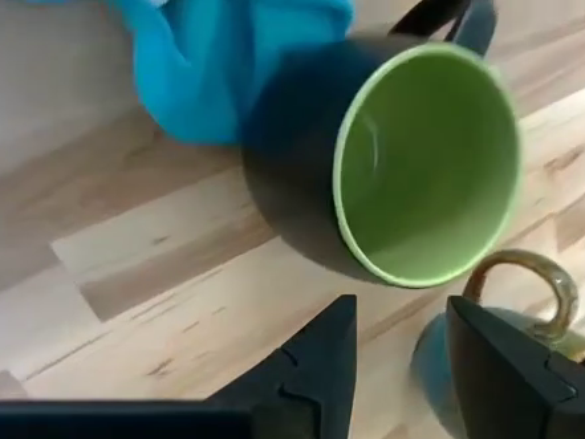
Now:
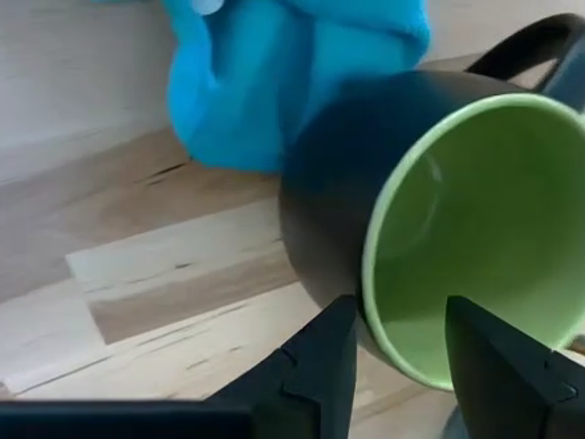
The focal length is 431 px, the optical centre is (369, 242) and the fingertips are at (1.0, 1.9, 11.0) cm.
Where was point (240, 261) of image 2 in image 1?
[212, 230]
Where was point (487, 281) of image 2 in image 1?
[431, 211]
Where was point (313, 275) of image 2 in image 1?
[291, 227]
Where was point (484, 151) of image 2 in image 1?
[412, 103]
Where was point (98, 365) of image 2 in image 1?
[96, 342]
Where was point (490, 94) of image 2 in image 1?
[406, 48]
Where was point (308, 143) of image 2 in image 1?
[262, 113]
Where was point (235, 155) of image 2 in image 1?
[202, 131]
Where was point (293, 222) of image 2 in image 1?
[262, 180]
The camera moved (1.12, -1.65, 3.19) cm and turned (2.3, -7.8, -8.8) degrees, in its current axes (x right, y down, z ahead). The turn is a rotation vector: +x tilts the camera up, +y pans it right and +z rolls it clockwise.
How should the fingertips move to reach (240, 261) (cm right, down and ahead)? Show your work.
Same point in image 1: (212, 230)
Lens distortion: small
Corrected for the turn = (212, 230) rotated by (-2.3, 7.8, 8.8) degrees = (278, 229)
Parallax in x = 278 - 240 = 38 px
Pixels from centre = 278 - 369 = -91 px
Depth = (focal length * move right - pixels from centre * move ahead) / parallax = (431 * 1.12 - (-91) * 3.19) / 38 = (482.72 - (-290.29)) / 38 = 773.01 / 38 = 20.3 cm
Right of the camera = (x - centre x) * depth / focal length = (240 - 369) * 20.3 / 431 = -6.1 cm
Down from the camera = (y - centre y) * depth / focal length = (261 - 242) * 20.3 / 431 = 0.9 cm
From the fingertips = (right, down, depth) - fingertips = (-6.1, 0.9, 20.3) - (1.0, 1.9, 11.0) = (-7.1, -1.0, 9.3) cm
Between the fingers? no
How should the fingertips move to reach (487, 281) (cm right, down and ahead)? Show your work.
Same point in image 1: (431, 211)
Lens distortion: small
Corrected for the turn = (431, 211) rotated by (-2.3, 7.8, 8.8) degrees = (495, 242)
Parallax in y = 242 - 281 = -39 px
Pixels from centre = 242 - 242 = 0 px
Depth = (focal length * move down - pixels from centre * move ahead) / parallax = (431 * (-1.65) - 0 * 3.19) / (-39) = (-711.15 - 0) / (-39) = -711.15 / (-39) = 18.2 cm
Right of the camera = (x - centre x) * depth / focal length = (487 - 369) * 18.2 / 431 = 5.0 cm
Down from the camera = (y - centre y) * depth / focal length = (281 - 242) * 18.2 / 431 = 1.6 cm
From the fingertips = (right, down, depth) - fingertips = (5.0, 1.6, 18.2) - (1.0, 1.9, 11.0) = (4.0, -0.3, 7.2) cm
Between the fingers? no
